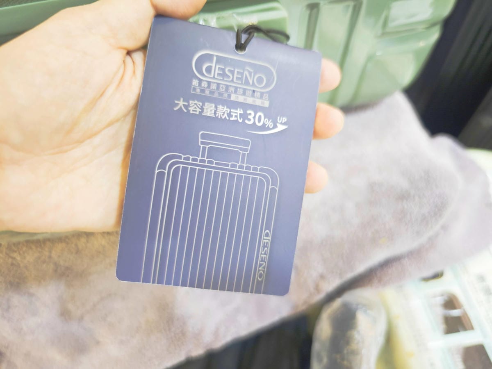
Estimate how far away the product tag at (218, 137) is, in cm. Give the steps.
Opposite edges: (239, 31), (199, 287)
Actual size: about 10.6 cm
Size in pixels = sqrt((239 - 199)^2 + (287 - 31)^2) = 259 px
Focal length: about 330 px
Distance = focal length * actual size / size in pixels = 330 * 10.6 / 259 = 13.5 cm
